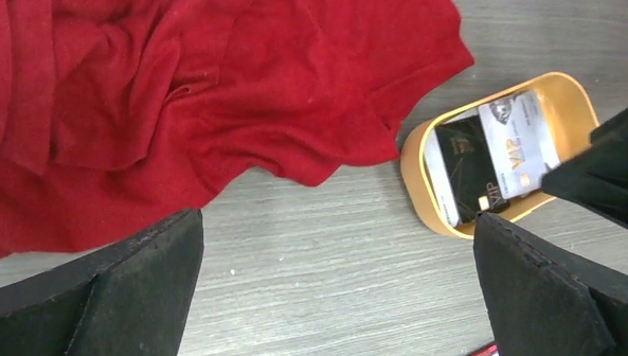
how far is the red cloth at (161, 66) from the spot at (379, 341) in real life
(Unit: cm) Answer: 26.2 centimeters
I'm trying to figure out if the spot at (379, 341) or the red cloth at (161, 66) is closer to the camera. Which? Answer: The red cloth at (161, 66)
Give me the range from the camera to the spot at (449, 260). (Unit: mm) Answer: 389 millimeters
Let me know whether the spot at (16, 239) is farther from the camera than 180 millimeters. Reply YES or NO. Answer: YES
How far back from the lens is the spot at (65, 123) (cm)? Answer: 27.1 centimeters
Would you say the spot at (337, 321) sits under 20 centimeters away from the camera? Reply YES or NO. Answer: NO
